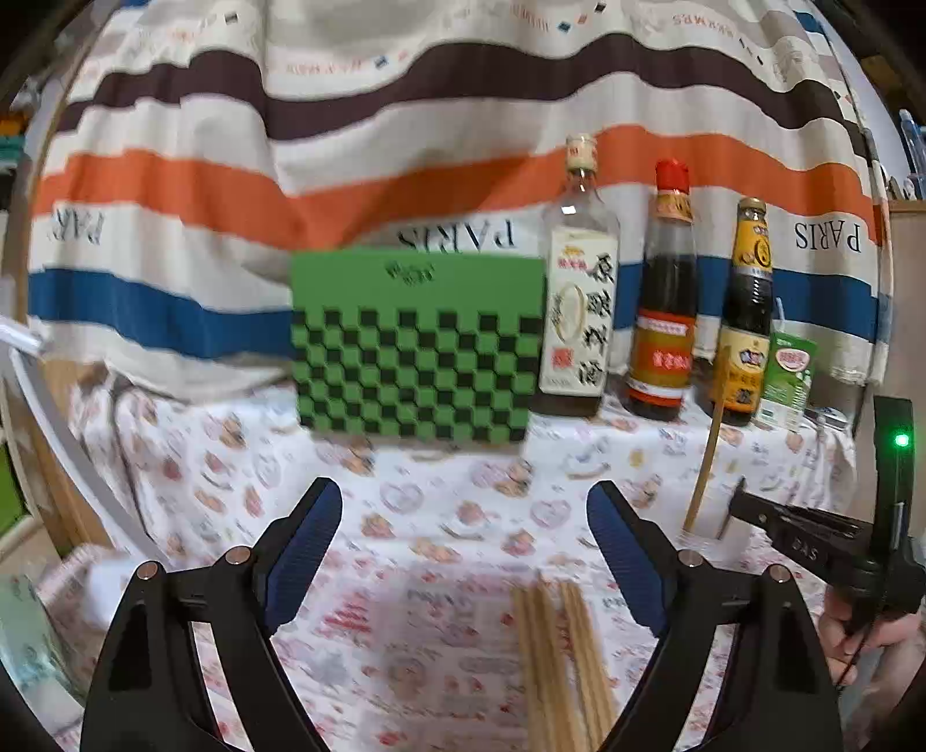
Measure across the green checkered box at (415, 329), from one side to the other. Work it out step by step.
Actual size: about 13.4 cm
Edge pixels: (411, 442), (419, 250)
Apparent size = sqrt((419 - 411)^2 + (442 - 250)^2) = 192 px
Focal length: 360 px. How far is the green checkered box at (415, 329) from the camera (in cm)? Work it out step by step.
Distance from the camera = focal length * actual size / apparent size = 360 * 13.4 / 192 = 25.1 cm
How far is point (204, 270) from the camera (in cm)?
24.9
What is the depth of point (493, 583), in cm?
28.9
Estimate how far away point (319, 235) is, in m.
0.283
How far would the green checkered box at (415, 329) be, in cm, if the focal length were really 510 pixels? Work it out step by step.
Distance from the camera = focal length * actual size / apparent size = 510 * 13.4 / 192 = 35.6 cm
